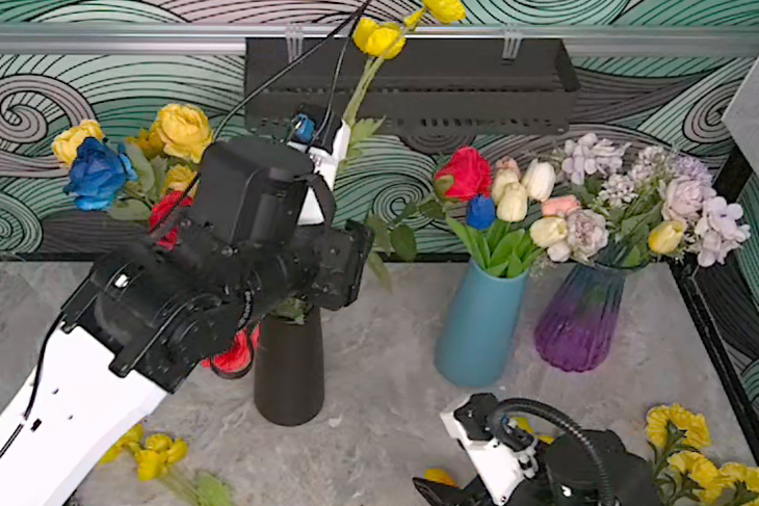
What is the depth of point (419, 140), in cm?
112.4
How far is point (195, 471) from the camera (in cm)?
98.6
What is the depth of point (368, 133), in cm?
86.4
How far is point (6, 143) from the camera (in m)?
1.119
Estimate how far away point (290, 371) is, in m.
0.996
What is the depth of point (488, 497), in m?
0.634
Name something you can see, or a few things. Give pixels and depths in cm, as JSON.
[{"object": "black vase", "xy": [288, 378], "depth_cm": 101.2}, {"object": "teal ceramic vase", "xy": [480, 318], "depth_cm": 96.6}, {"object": "black corner frame post", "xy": [717, 202], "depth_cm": 88.0}, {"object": "pink lilac flower bunch", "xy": [636, 201], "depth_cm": 90.6}]
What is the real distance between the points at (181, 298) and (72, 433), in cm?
9.7
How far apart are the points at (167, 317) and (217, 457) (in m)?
0.606
